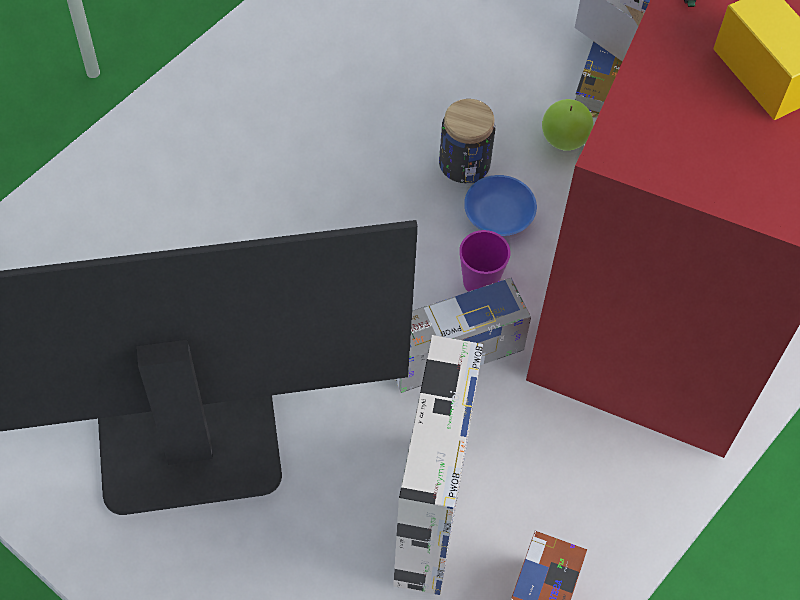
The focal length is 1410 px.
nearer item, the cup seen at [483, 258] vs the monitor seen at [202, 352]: the monitor
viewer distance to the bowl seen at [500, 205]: 1.95 metres
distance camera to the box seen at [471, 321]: 1.76 metres
